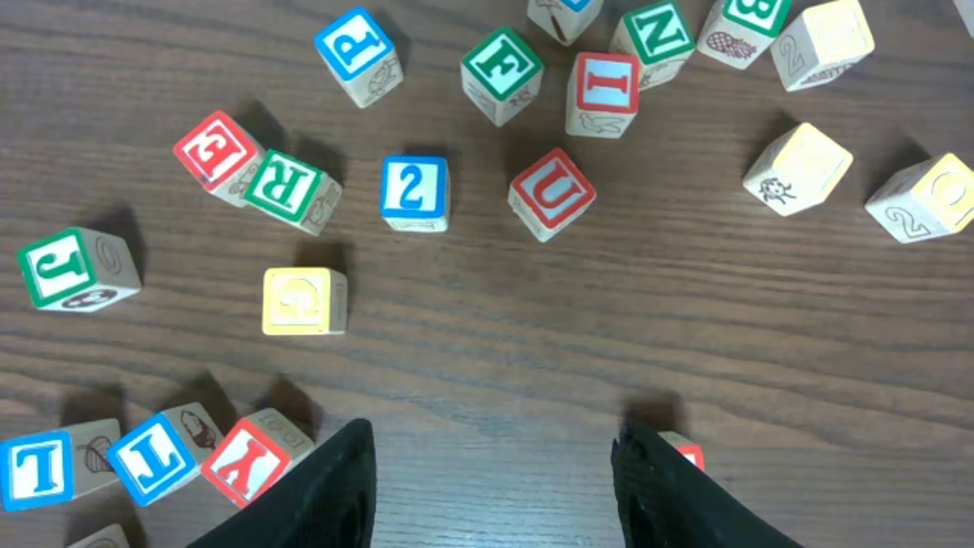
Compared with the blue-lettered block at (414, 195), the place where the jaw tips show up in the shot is lower.
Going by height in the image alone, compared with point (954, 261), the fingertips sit lower.
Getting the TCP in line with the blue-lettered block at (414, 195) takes 3 cm left and 0 cm up.
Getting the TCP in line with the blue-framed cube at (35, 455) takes 20 cm left and 9 cm down.
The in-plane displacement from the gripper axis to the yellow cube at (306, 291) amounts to 8 cm left and 3 cm down.
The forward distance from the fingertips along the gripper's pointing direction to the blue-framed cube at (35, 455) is 9 cm.
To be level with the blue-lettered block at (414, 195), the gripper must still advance 15 cm.
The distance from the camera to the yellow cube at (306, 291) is 22 cm.
